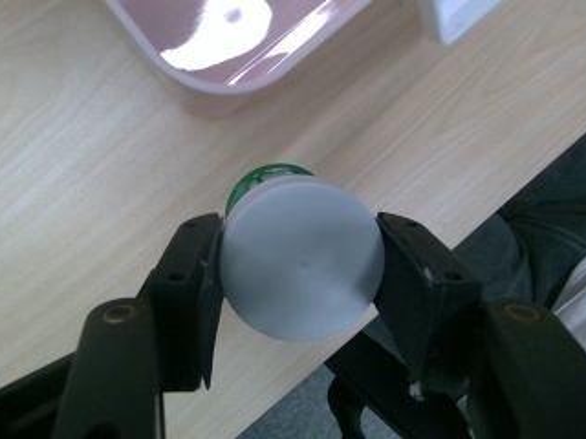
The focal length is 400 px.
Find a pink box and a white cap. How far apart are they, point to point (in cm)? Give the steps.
Pink box: at (238, 48), depth ≈ 22.7 cm
White cap: at (303, 256), depth ≈ 9.3 cm
Difference across the image ≈ 10.9 cm
Depth difference = 22.7 - 9.3 = 13.4 cm
Distance = sqrt(difference across the image^2 + depth difference^2) = sqrt(10.9^2 + 13.4^2) = 17.3 cm
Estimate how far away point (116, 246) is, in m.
0.23
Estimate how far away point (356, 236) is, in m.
0.09
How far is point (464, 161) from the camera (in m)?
0.27
